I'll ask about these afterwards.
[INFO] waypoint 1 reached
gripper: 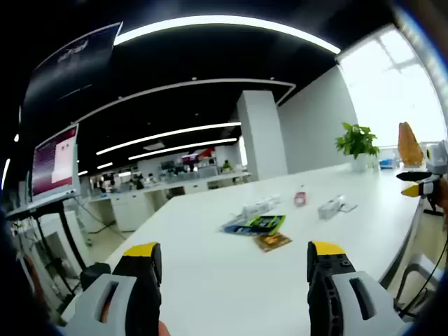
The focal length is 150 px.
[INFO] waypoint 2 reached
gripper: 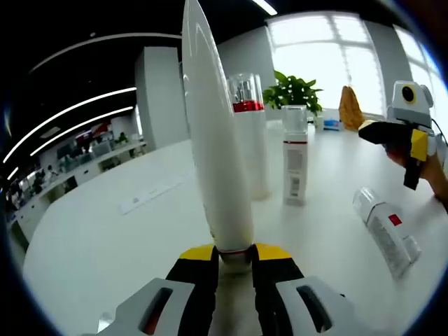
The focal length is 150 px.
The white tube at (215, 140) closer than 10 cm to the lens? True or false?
True
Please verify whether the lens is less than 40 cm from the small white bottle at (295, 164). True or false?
True
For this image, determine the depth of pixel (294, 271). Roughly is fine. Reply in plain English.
Along the camera's viewing axis, pixel (294, 271) is 6 cm out.
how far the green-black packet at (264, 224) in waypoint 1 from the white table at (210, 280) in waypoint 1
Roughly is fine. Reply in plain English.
The vector from the green-black packet at (264, 224) in waypoint 1 to the white table at (210, 280) in waypoint 1 has a length of 21 cm.
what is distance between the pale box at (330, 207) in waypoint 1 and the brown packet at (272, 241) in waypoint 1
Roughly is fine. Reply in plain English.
The estimated distance from the brown packet at (272, 241) in waypoint 1 to the pale box at (330, 207) in waypoint 1 is 18 cm.
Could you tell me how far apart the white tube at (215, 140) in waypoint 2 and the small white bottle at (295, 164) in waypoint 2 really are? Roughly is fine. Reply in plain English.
The segment joining the white tube at (215, 140) in waypoint 2 and the small white bottle at (295, 164) in waypoint 2 has a length of 12 cm.
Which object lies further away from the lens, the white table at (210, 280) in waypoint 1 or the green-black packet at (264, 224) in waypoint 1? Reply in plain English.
Of the pair the white table at (210, 280) in waypoint 1 and the green-black packet at (264, 224) in waypoint 1, the one farther out is the green-black packet.
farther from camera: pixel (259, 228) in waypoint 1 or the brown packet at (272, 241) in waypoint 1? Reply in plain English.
Of the two, pixel (259, 228) in waypoint 1 and the brown packet at (272, 241) in waypoint 1, the farther is pixel (259, 228) in waypoint 1.
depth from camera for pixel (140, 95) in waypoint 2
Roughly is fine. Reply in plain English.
The z-distance from the camera to pixel (140, 95) in waypoint 2 is 202 cm.
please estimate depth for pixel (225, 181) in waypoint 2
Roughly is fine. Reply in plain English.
Along the camera's viewing axis, pixel (225, 181) in waypoint 2 is 7 cm out.
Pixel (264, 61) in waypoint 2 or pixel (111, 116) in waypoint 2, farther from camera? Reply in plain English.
Comparing how far pixel (264, 61) in waypoint 2 and pixel (111, 116) in waypoint 2 are from the camera, the farther is pixel (111, 116) in waypoint 2.
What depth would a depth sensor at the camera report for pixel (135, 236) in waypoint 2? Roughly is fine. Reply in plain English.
The depth of pixel (135, 236) in waypoint 2 is 16 cm.
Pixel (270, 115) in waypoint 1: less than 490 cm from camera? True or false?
True
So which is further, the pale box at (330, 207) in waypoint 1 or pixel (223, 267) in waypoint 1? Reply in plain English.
Of the pale box at (330, 207) in waypoint 1 and pixel (223, 267) in waypoint 1, the camera is farther from the pale box at (330, 207) in waypoint 1.
